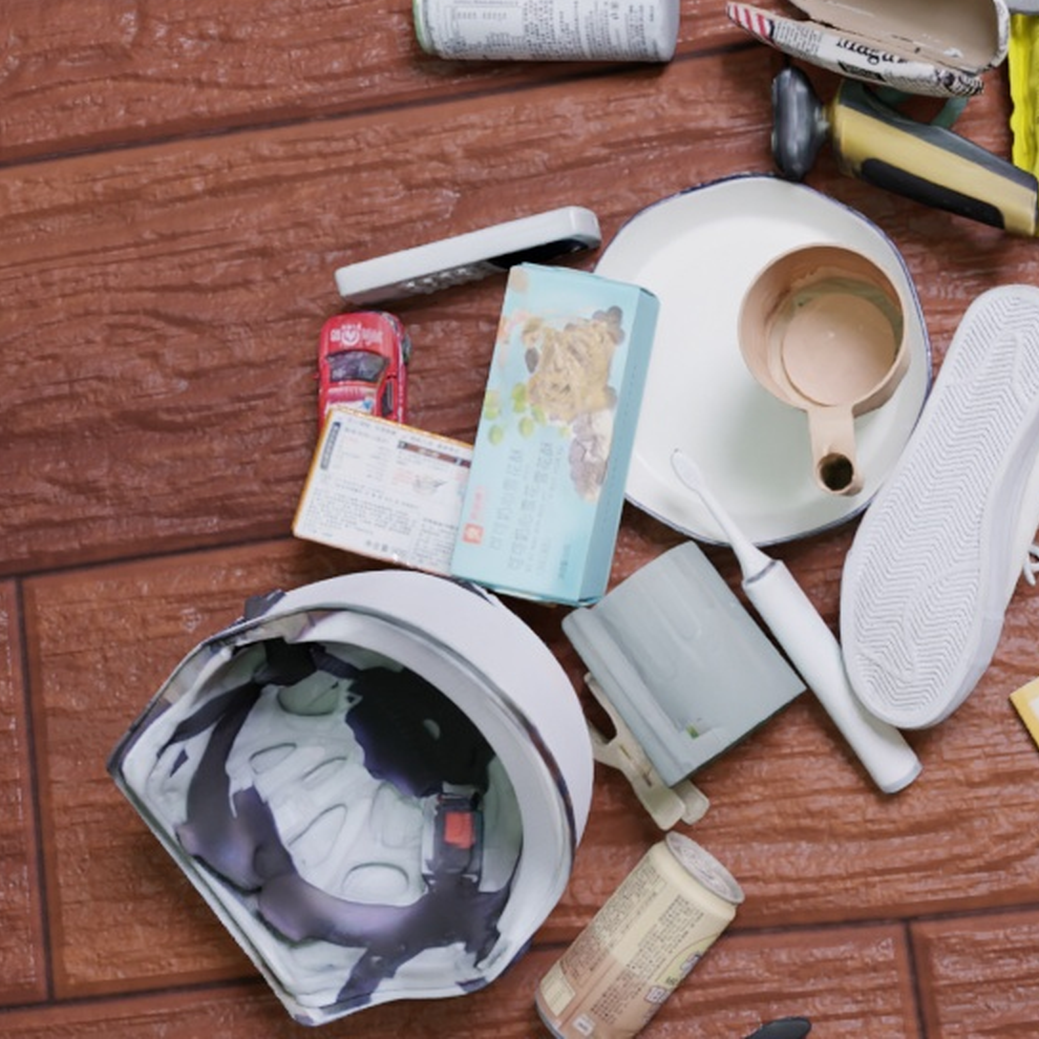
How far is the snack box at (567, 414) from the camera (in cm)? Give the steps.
Edges: (591, 274), (526, 600)
Actual span across the view ~ 17.9 cm
Apparent span = sqrt((591 - 526)**2 + (600 - 274)**2) = 332 px
Focal length ~ 1750 px
Distance = focal length * actual span / apparent span = 1750 * 17.9 / 332 = 94.4 cm
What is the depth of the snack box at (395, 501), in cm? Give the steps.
Edges: (308, 476), (460, 520)
Actual span across the view ~ 8.9 cm
Apparent span = sqrt((460 - 308)**2 + (520 - 476)**2) = 158 px
Distance = focal length * actual span / apparent span = 1750 * 8.9 / 158 = 98.6 cm
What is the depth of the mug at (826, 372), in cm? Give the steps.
Edges: (830, 245), (830, 493)
Actual span across the view ~ 12.7 cm
Apparent span = 493 - 245 = 248 px
Distance = focal length * actual span / apparent span = 1750 * 12.7 / 248 = 89.6 cm
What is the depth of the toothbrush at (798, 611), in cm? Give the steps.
Edges: (676, 453), (907, 787)
Actual span across the view ~ 21.9 cm
Apparent span = sqrt((907 - 676)**2 + (787 - 453)**2) = 406 px
Distance = focal length * actual span / apparent span = 1750 * 21.9 / 406 = 94.4 cm
